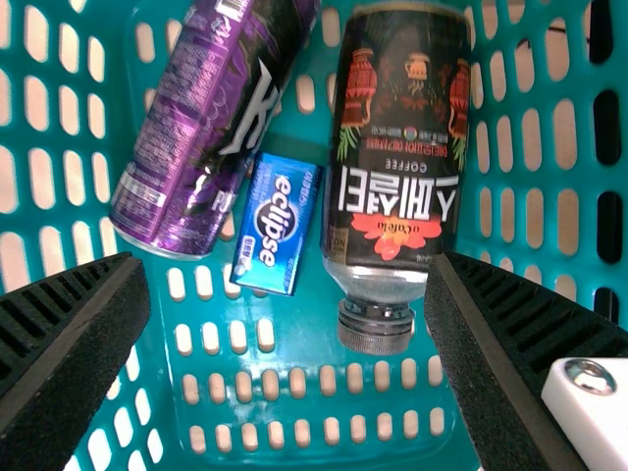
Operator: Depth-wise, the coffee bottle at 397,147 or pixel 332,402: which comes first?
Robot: The coffee bottle at 397,147
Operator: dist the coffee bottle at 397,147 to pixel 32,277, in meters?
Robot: About 0.163 meters
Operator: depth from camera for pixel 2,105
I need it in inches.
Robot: About 5.8 inches
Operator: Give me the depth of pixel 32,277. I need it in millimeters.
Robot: About 157 millimeters
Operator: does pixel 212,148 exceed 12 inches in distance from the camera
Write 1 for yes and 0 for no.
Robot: 0
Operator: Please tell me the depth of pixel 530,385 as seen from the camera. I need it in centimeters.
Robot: About 6.7 centimeters
